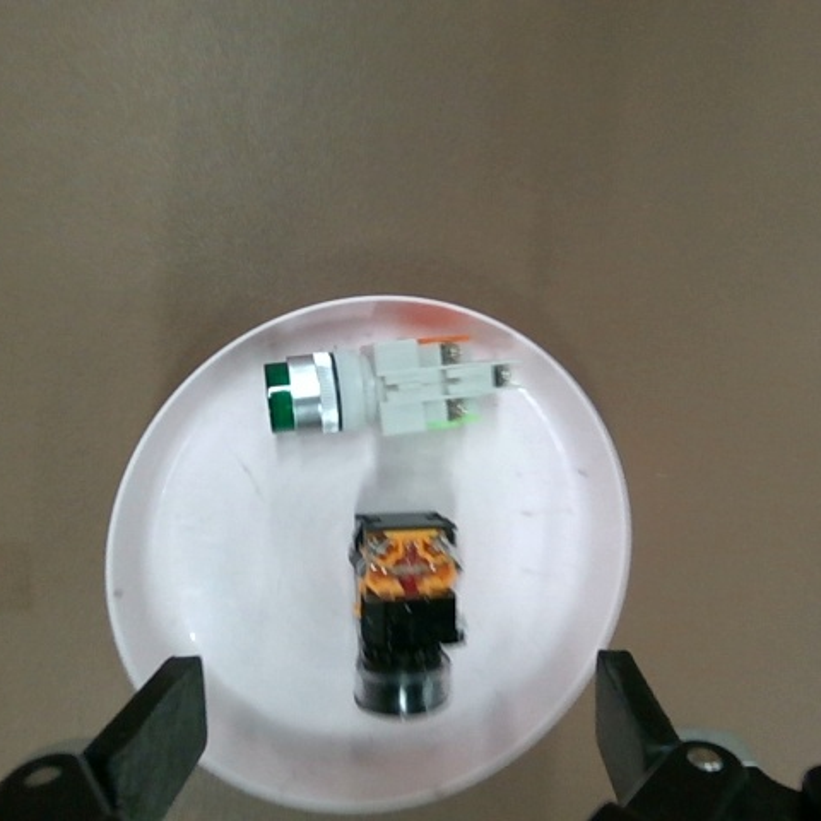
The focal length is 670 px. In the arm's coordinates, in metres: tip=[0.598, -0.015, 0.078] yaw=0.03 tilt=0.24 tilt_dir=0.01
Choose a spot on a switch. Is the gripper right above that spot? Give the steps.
Switch: pixel (404, 602)
Where the gripper would land: (373, 587)
Error right in the image ≈ 0.011 m
Error up in the image ≈ -0.006 m
Image right, in the arm's axes = (cos(yaw), sin(yaw)) = (cos(0.03), sin(0.03)) = (1.000, 0.030)
Image up, in the arm's axes = (-sin(yaw), cos(yaw)) = (-0.030, 1.000)
Move = error right * image right + error up * image up = 0.011 * (1.000, 0.030) + (-0.006) * (-0.030, 1.000) = (0.011, -0.006) m
New position = tip + move = (0.598, -0.015) + (0.011, -0.006) = (0.609, -0.021) m
Distance to move = sqrt(0.011^2 + (-0.006)^2) = 0.013 m
Lined up (within 0.02 m)? 0.013 < 0.02, so yes
